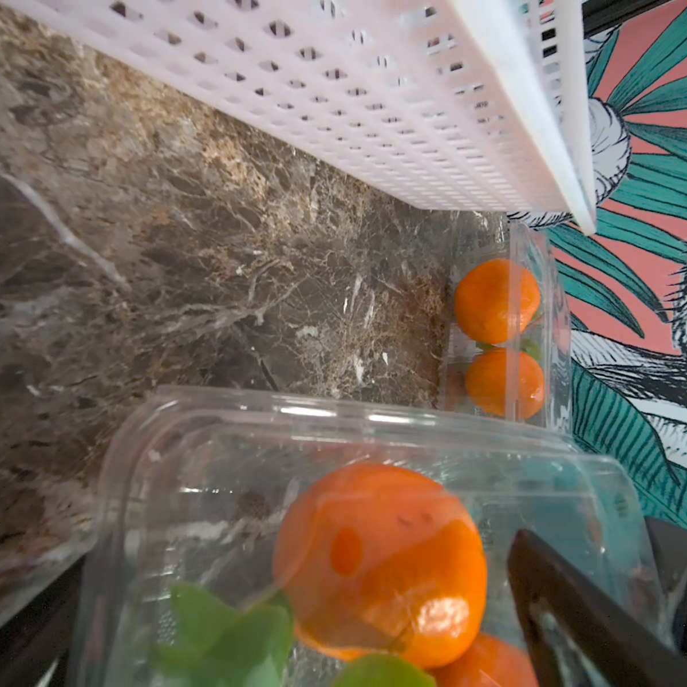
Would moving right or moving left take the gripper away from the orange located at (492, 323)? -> left
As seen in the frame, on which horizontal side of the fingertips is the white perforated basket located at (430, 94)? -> right
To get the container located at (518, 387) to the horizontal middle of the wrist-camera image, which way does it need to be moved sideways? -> left
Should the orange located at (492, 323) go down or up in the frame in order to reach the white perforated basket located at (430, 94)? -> up
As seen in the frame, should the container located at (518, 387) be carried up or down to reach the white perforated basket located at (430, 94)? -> up
